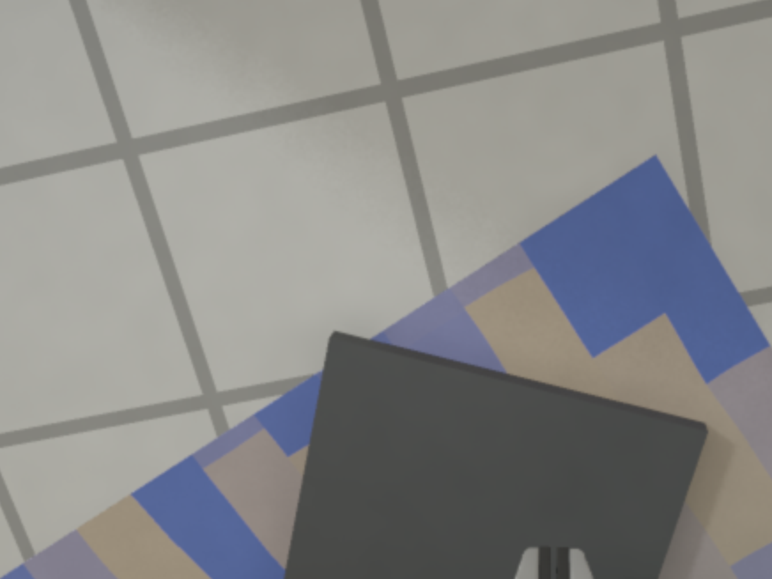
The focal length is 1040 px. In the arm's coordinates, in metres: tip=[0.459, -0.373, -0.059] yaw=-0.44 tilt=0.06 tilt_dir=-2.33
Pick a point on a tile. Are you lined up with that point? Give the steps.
Tile: at (463, 514)
Where the gripper would land: (554, 523)
Offset right in the image: about -0.015 m
Offset up in the image: about 0.002 m
Image right, in the arm's axes = (cos(yaw), sin(yaw)) = (cos(-0.44), sin(-0.44)) = (0.905, -0.426)
Image up, in the arm's axes = (-sin(yaw), cos(yaw)) = (0.426, 0.905)
Move = offset right * image right + offset up * image up = -0.015 * (0.905, -0.426) + 0.002 * (0.426, 0.905) = (-0.013, 0.008) m
New position = tip + move = (0.459, -0.373) + (-0.013, 0.008) = (0.446, -0.365) m
Distance to move = sqrt((-0.013)^2 + 0.008^2) = 0.015 m
Lined up (within 0.02 m)? 0.015 < 0.02, so yes
